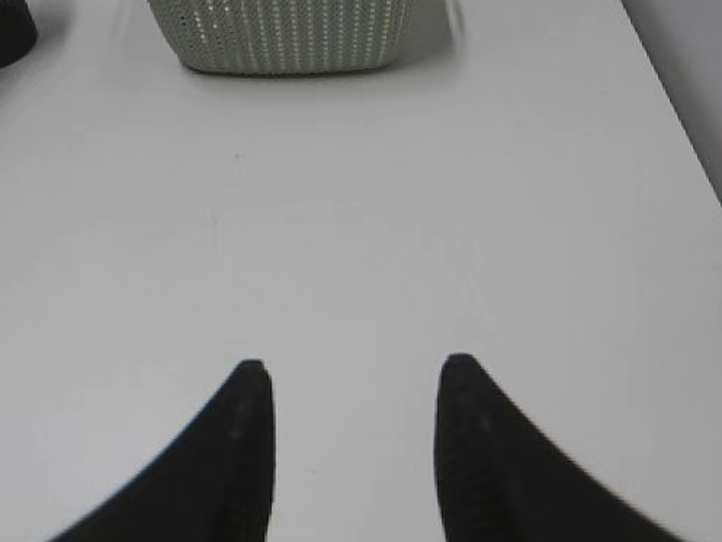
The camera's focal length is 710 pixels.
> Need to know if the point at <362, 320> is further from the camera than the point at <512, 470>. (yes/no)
Yes
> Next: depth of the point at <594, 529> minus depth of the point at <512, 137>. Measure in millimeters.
-426
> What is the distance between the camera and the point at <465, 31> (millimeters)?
578
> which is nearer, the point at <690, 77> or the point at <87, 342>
point at <87, 342>
